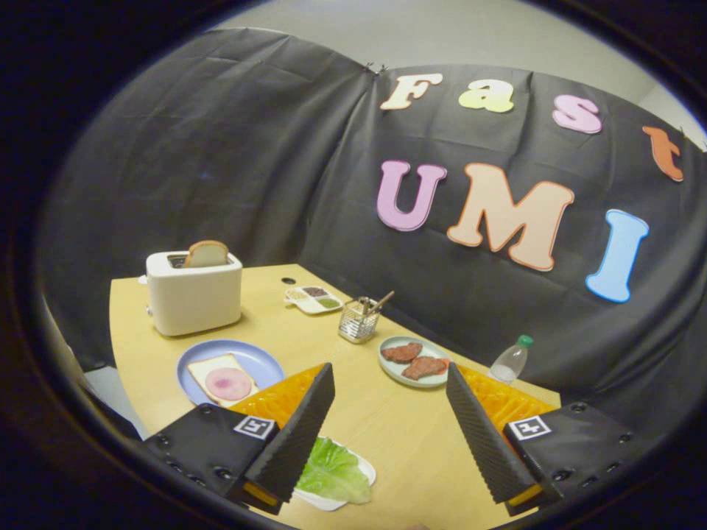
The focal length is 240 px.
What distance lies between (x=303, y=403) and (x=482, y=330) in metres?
0.725

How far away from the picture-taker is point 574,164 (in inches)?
16.48

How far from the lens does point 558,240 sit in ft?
1.598

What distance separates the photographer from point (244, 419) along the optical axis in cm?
6.8

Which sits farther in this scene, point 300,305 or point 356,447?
point 300,305

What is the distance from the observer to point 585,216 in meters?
0.421

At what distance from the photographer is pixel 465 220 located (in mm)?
684

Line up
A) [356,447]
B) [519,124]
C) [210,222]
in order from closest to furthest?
[356,447], [519,124], [210,222]

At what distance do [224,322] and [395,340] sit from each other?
44.5 cm

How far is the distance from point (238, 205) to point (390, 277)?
0.727 metres

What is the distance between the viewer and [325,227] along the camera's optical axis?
111.2cm

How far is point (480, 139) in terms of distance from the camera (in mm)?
621

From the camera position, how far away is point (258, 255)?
107.2 centimetres

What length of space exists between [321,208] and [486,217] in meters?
0.730

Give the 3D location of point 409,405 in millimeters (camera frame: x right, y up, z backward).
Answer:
(99, -328, -401)

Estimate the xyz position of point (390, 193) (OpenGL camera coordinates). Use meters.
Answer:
(0.132, 0.311, -0.875)

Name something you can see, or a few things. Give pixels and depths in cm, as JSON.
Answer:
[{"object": "wooden table", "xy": [379, 420], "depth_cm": 35.3}, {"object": "booth wall", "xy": [276, 161], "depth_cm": 94.7}, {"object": "toaster", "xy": [194, 293], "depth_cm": 40.4}]

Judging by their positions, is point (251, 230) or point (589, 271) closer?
point (589, 271)
